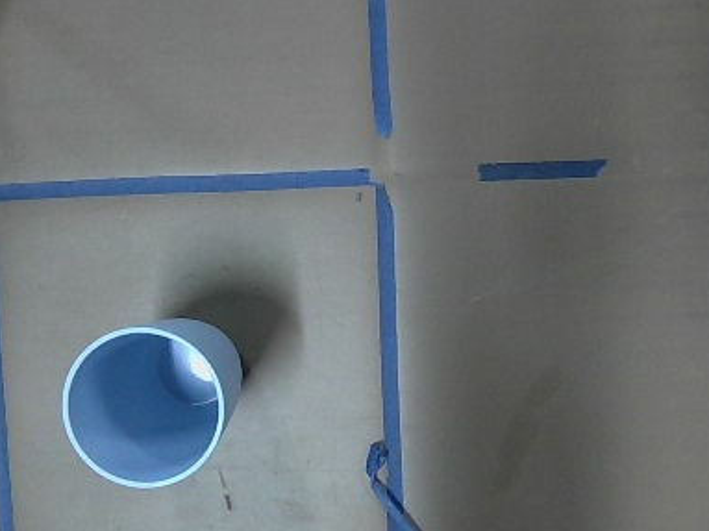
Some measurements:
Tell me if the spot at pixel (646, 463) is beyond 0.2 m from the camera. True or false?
true
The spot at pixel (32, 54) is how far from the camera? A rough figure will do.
0.51 m
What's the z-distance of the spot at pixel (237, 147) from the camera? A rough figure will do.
0.50 m
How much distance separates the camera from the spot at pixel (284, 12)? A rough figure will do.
0.50 m
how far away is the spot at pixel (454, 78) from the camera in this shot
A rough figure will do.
0.49 m
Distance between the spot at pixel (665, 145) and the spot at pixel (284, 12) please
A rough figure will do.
0.23 m
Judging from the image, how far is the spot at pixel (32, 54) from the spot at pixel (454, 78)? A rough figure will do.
0.25 m
